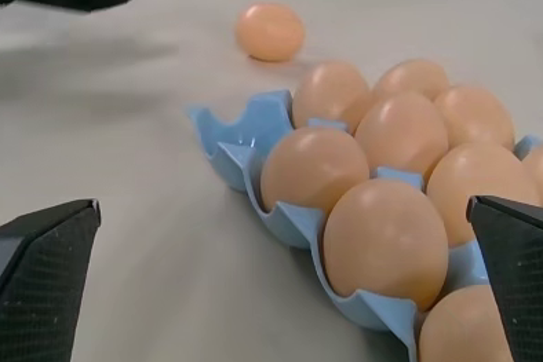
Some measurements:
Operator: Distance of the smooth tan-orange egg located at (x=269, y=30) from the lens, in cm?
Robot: 38.2 centimeters
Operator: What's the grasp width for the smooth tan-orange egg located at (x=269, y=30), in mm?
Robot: 49 millimeters
